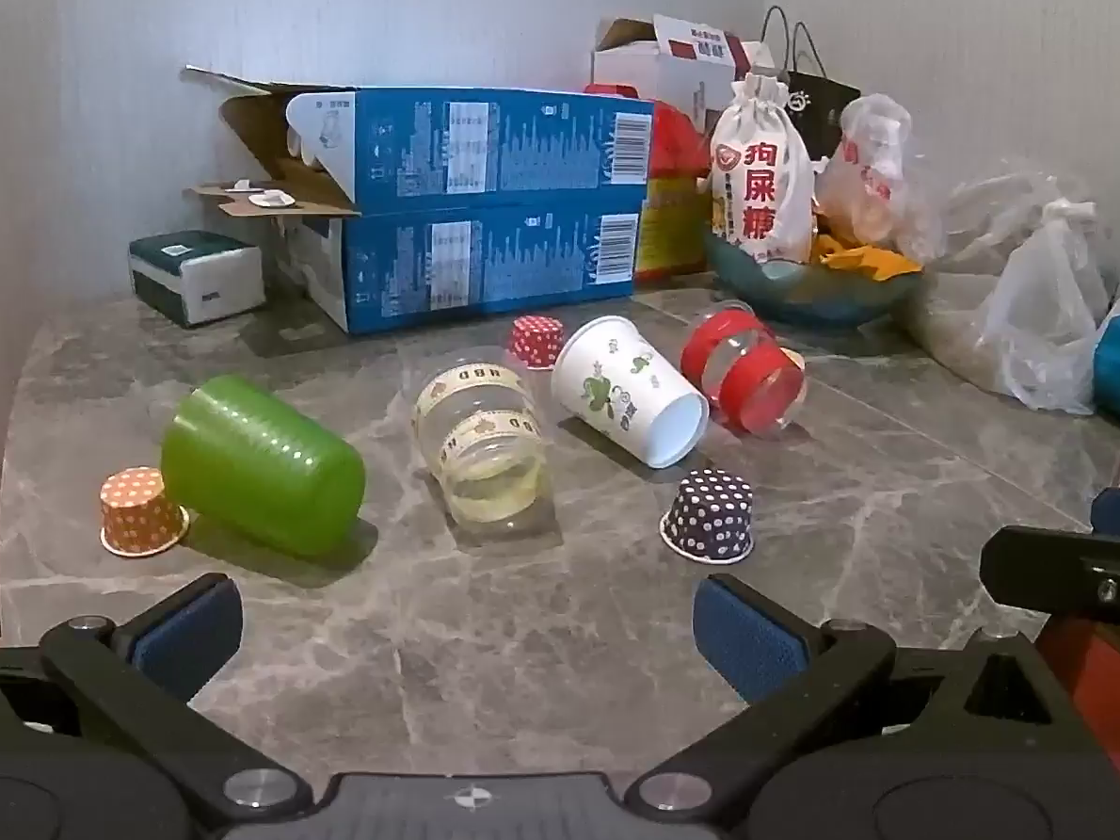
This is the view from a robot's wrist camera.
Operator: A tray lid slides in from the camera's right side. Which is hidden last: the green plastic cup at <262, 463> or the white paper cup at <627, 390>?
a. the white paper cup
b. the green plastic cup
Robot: b
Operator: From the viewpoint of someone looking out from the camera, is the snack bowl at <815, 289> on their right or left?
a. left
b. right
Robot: b
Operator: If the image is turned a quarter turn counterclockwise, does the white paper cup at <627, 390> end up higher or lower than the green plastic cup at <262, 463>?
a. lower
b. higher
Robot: b
